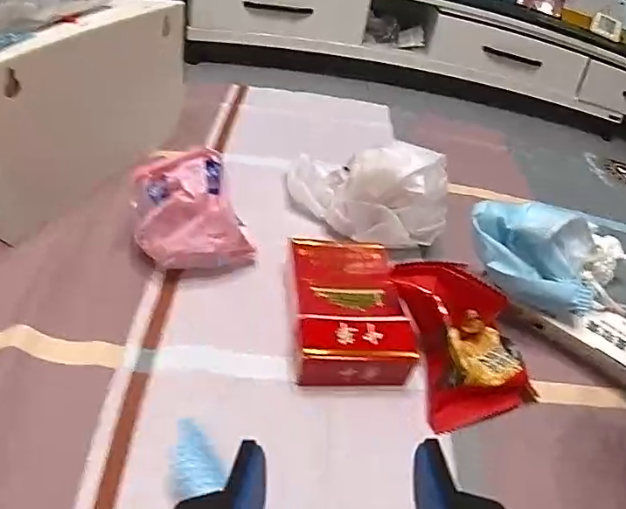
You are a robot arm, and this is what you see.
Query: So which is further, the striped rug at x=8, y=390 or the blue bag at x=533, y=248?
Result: The blue bag is deeper.
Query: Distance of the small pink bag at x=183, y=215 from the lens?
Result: Maybe 282 mm.
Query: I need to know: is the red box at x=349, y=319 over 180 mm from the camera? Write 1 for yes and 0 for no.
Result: 1
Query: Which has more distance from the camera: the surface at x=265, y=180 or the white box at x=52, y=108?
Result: That's the surface at x=265, y=180.
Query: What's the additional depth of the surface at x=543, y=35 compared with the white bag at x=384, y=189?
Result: 1386 mm, approximately.
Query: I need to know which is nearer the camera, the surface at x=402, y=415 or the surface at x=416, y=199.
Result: The surface at x=402, y=415, by the look of it.
